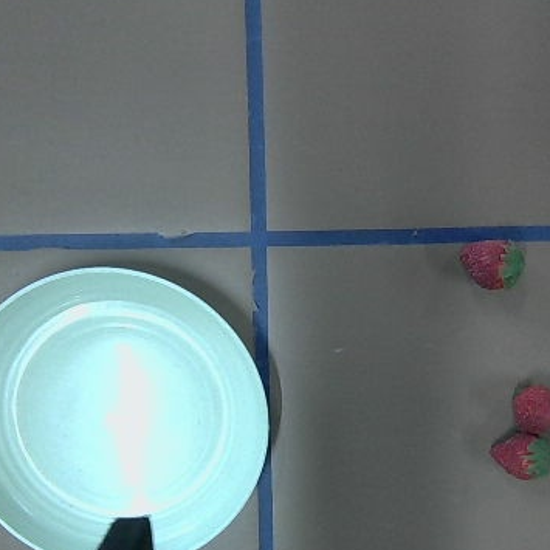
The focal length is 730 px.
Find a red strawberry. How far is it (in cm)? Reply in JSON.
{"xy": [493, 262], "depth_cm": 43.4}
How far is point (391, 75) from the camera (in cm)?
44.1
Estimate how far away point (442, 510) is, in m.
0.50
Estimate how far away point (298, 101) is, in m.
0.44
